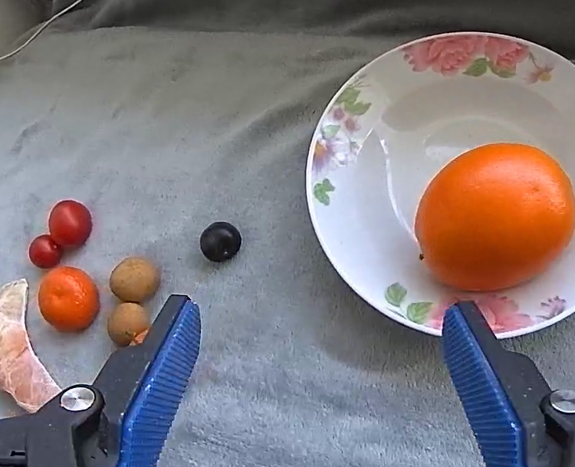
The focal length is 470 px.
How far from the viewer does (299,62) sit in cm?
31.4

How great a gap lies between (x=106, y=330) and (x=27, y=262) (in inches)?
3.92

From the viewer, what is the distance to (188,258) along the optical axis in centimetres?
28.1

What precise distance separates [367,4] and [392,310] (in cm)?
22.8

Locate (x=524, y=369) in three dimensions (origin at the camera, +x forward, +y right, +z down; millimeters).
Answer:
(84, 47, 28)

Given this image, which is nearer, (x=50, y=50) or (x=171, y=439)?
(x=171, y=439)

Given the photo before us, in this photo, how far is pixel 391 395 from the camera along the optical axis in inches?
8.62

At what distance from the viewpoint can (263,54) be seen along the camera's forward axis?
32.8cm

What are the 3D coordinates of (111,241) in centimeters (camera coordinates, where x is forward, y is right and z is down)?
(30.3, -11.8, 0.7)

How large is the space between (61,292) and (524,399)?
264mm

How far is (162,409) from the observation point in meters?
0.090

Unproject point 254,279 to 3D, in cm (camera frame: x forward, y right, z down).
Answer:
(26.3, -1.8, 2.6)

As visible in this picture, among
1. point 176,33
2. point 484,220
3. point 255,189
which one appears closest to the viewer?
point 484,220

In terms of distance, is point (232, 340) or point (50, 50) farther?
point (50, 50)

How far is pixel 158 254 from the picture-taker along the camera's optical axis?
0.945ft

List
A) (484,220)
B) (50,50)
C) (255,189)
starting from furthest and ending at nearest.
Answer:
1. (50,50)
2. (255,189)
3. (484,220)

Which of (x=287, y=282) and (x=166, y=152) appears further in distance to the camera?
(x=166, y=152)

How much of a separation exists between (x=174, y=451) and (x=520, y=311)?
0.189 m

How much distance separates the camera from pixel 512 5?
0.852 ft

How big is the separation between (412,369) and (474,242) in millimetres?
76

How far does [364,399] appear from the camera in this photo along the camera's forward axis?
0.728 ft

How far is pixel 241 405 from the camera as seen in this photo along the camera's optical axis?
23.7 cm

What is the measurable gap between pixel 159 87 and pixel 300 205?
0.161 metres
